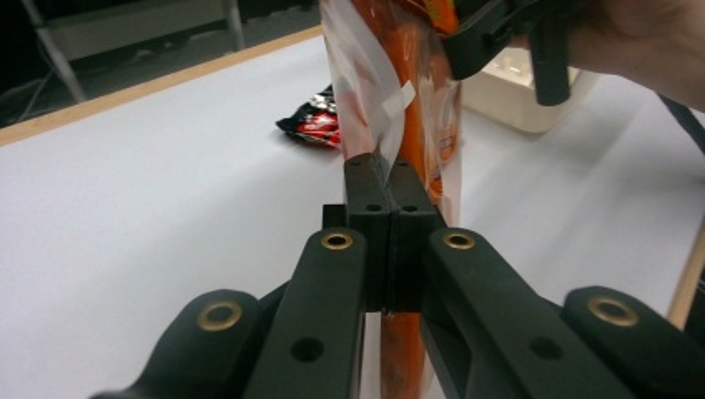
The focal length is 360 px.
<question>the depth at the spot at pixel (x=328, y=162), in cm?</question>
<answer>34.0 cm.</answer>
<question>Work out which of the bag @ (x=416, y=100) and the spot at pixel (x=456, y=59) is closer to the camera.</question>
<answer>The bag @ (x=416, y=100).</answer>
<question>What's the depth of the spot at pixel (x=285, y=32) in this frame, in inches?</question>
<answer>90.6 in.</answer>
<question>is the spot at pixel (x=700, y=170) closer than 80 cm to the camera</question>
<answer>Yes.</answer>
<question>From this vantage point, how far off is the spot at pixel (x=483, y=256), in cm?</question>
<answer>7.2 cm.</answer>
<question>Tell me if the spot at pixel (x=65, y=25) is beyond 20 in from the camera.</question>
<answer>Yes.</answer>
